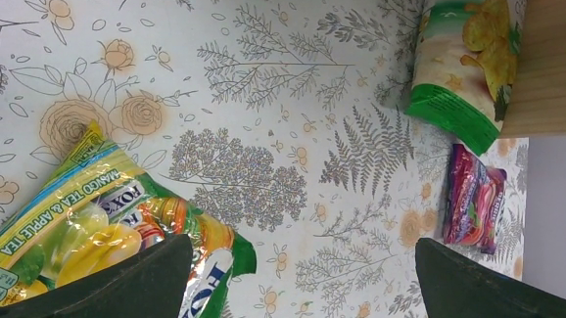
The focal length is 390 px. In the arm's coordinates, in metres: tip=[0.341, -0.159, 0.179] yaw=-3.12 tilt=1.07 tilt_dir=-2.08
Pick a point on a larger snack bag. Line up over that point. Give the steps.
Larger snack bag: at (471, 25)
Going straight down, the gripper lands at: (168, 223)
Offset right in the image ≈ 0.299 m
Offset up in the image ≈ 0.194 m
Image right, in the arm's axes = (cos(yaw), sin(yaw)) = (cos(-3.12), sin(-3.12)) = (-1.000, -0.022)
Image up, in the arm's axes = (-sin(yaw), cos(yaw)) = (0.022, -1.000)
Move = offset right * image right + offset up * image up = 0.299 * (-1.000, -0.022) + 0.194 * (0.022, -1.000) = (-0.295, -0.201) m
Goal = tip + move = (0.341, -0.159) + (-0.295, -0.201) = (0.046, -0.360) m
Length of the move = sqrt((-0.295)^2 + (-0.201)^2) = 0.357 m
Lined up to begin with (within 0.02 m)? 0.357 >= 0.02, so no
